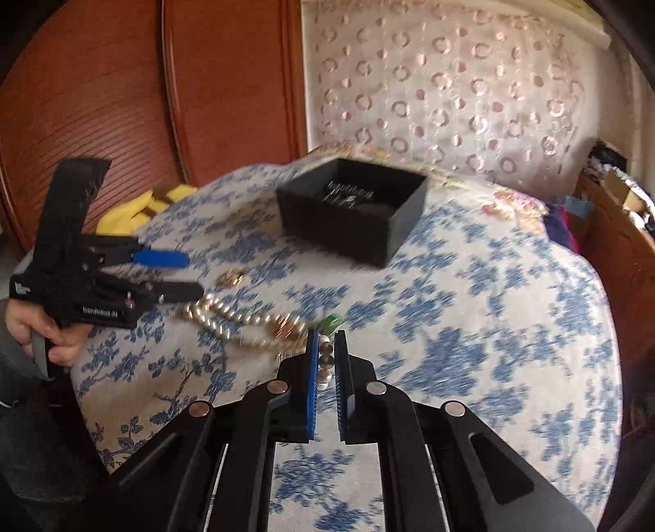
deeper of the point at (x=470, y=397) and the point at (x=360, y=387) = the point at (x=470, y=397)
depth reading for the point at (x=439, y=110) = 151.4 centimetres
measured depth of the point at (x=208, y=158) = 88.7 centimetres
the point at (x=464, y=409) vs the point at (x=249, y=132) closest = the point at (x=464, y=409)
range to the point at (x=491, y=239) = 26.3 centimetres
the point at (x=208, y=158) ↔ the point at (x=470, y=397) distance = 111.2 centimetres
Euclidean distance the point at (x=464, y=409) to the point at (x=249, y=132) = 126.9 centimetres
